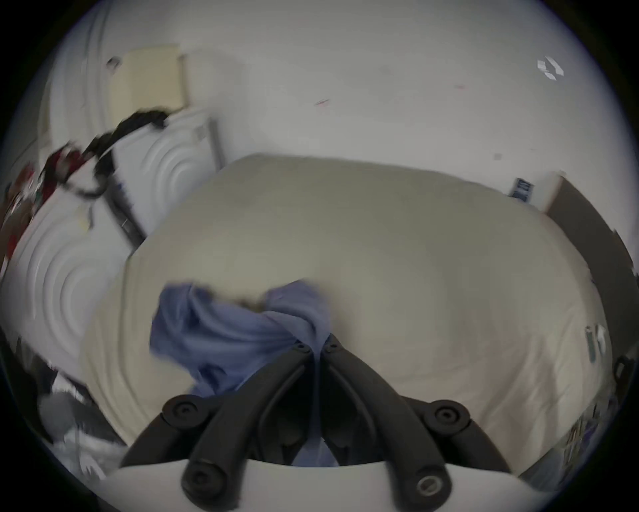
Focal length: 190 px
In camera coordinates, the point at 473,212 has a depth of 48.3 cm.
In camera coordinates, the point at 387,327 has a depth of 26.7 cm.
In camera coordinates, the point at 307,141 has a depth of 85.0 cm.
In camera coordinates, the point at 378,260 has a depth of 35.4 cm.
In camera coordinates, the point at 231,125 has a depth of 81.1 cm.
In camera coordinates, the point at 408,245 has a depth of 38.2 cm.
